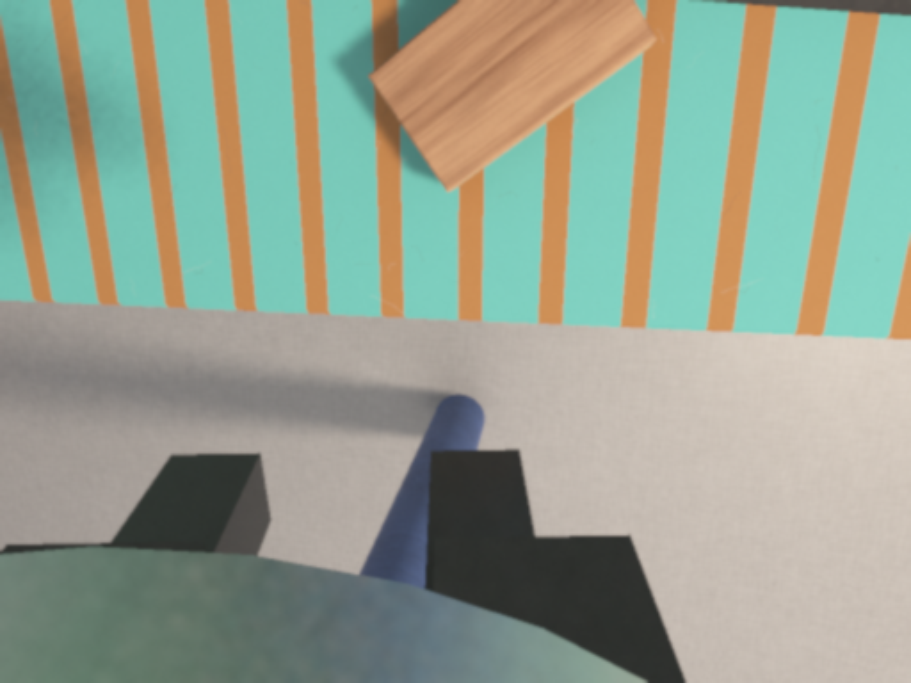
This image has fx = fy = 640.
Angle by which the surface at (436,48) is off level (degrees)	0
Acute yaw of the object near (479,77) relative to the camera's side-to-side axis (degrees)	35
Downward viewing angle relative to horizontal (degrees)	71
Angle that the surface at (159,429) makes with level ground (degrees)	0
